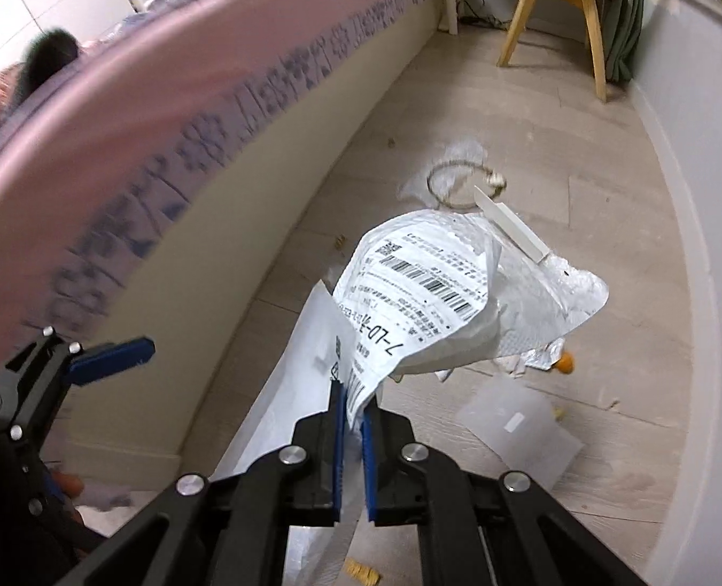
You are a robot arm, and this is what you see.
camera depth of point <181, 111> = 24.9 cm
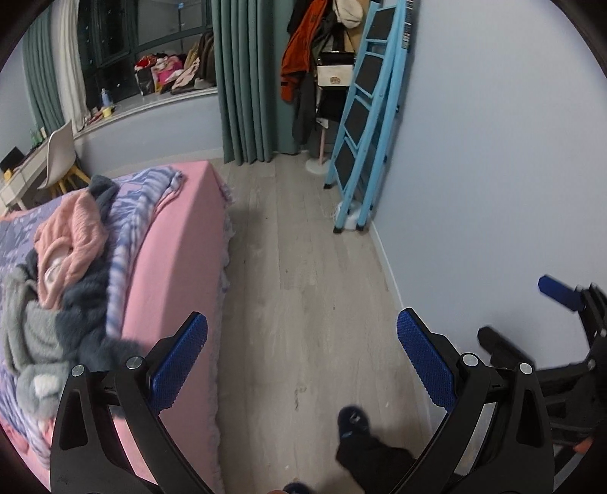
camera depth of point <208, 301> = 78.7 cm
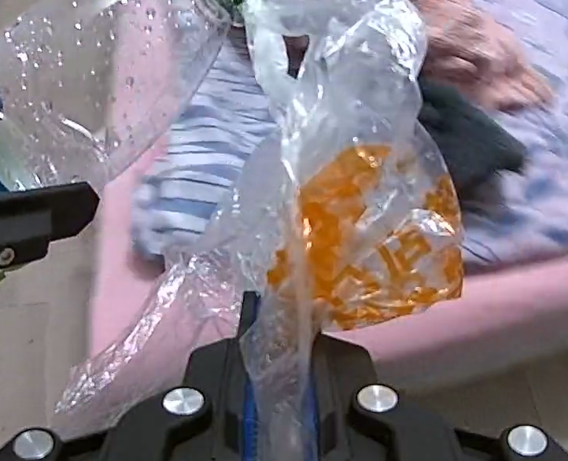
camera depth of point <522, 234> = 50.5 cm
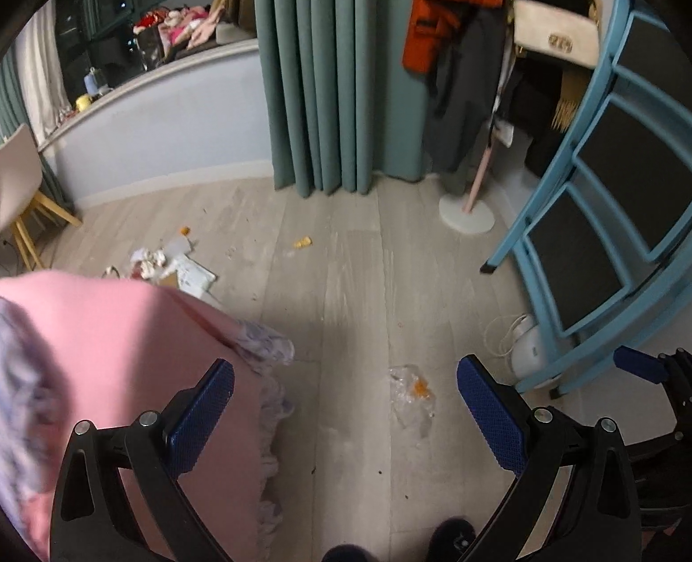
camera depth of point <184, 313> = 21.6 cm
